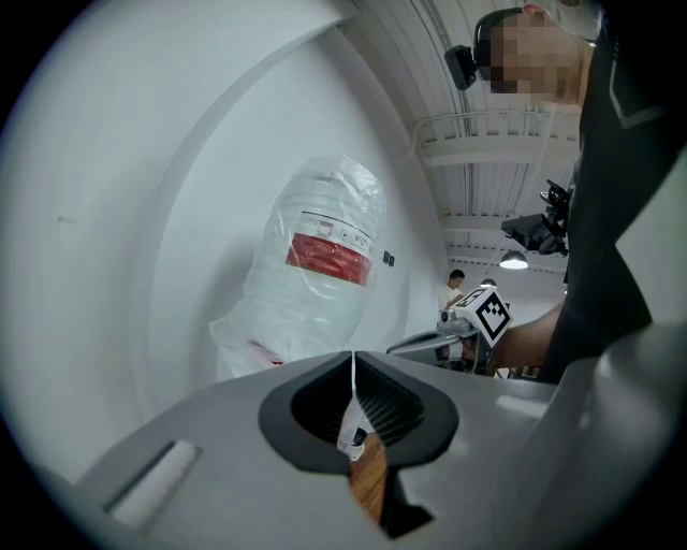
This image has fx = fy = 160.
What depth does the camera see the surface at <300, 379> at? Roughly 6.9 centimetres from the viewpoint.
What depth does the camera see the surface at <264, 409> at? Roughly 4.7 centimetres from the viewpoint.
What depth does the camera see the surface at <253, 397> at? Roughly 5.3 centimetres from the viewpoint.
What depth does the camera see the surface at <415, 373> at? Roughly 7.3 centimetres from the viewpoint.
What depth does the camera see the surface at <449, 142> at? Roughly 153.3 centimetres from the viewpoint.
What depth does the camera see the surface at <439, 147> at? Roughly 162.6 centimetres from the viewpoint.
